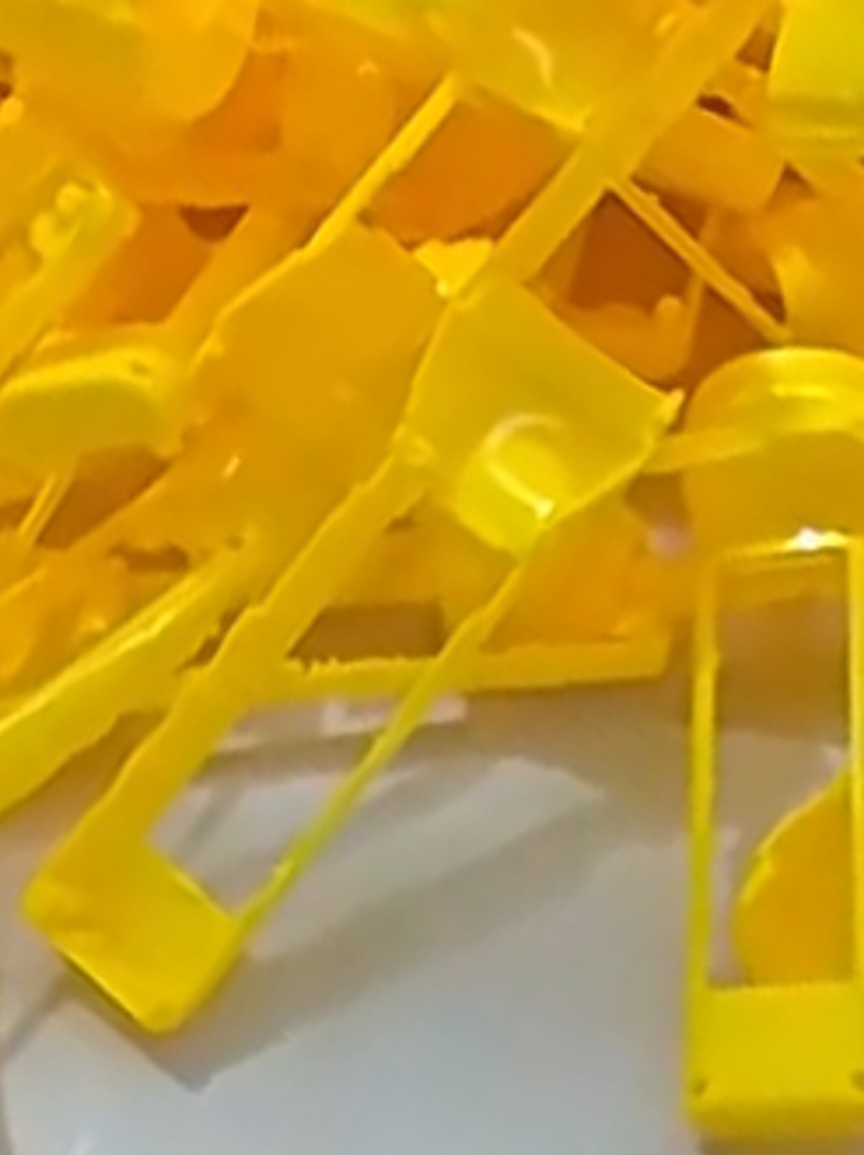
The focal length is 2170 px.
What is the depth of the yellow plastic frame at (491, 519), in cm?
43.7
